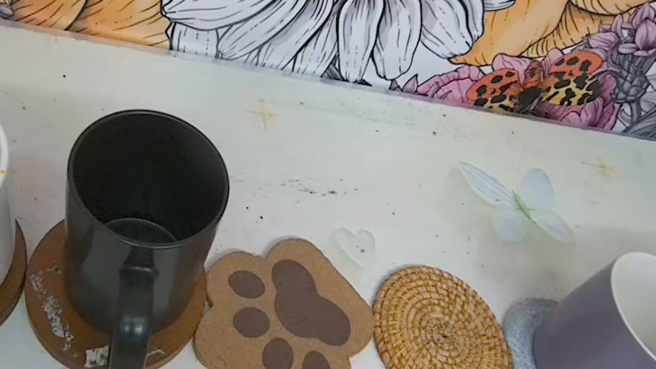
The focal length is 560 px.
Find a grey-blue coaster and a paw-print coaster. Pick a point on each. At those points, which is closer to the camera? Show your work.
Grey-blue coaster: at (531, 309), depth: about 44.3 cm
Paw-print coaster: at (288, 323), depth: about 37.0 cm
Compare the depths: 37.0 < 44.3
Answer: paw-print coaster
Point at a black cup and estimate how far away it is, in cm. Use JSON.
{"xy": [149, 181], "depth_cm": 33.1}
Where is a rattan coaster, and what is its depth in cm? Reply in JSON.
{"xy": [438, 333], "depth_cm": 40.4}
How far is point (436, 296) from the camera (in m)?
0.423
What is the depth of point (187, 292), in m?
0.321
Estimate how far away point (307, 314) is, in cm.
37.9
